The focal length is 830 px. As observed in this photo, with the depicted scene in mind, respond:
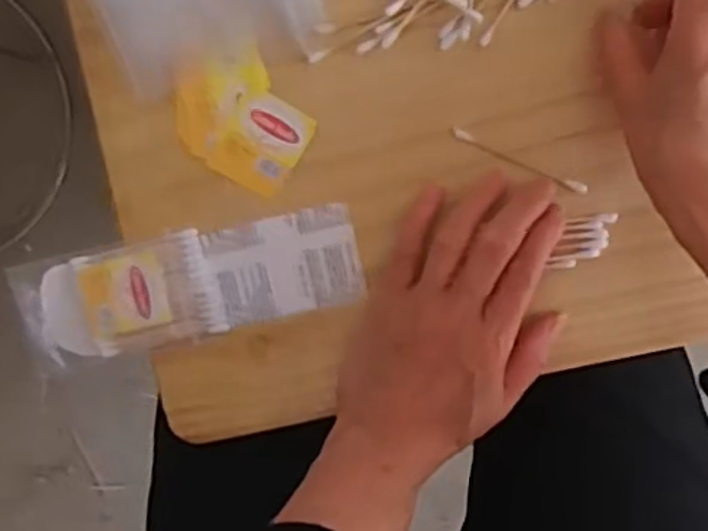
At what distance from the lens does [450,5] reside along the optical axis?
0.418 meters

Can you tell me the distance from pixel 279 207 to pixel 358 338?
3.27 inches

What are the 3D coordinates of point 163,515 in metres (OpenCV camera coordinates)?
(-0.115, 0.151, 0.507)

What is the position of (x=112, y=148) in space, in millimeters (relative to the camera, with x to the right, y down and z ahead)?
(-130, -63, 451)

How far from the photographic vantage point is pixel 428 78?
42.7 centimetres

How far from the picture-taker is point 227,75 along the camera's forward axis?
0.437 metres

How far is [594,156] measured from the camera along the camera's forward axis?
0.420 m

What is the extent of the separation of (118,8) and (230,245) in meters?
0.133

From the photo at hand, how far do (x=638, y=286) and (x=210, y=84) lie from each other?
24.6 centimetres

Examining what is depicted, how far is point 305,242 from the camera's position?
44.6cm

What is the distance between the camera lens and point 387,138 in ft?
1.429

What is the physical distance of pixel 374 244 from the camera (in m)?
0.441

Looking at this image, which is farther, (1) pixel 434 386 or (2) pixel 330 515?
(1) pixel 434 386

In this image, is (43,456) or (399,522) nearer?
(399,522)

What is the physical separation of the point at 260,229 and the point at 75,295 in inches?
4.25

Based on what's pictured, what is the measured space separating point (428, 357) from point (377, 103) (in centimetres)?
13.5

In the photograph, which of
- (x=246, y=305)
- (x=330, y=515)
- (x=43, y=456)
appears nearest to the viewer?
(x=330, y=515)

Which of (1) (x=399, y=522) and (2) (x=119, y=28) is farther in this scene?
(2) (x=119, y=28)

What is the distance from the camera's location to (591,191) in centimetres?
42.2

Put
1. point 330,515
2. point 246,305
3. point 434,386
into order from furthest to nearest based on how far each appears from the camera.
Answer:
point 246,305
point 434,386
point 330,515

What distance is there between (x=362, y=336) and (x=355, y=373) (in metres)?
0.019

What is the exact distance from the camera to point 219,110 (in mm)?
443

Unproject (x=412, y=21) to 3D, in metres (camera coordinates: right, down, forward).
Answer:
(0.030, -0.125, 0.424)
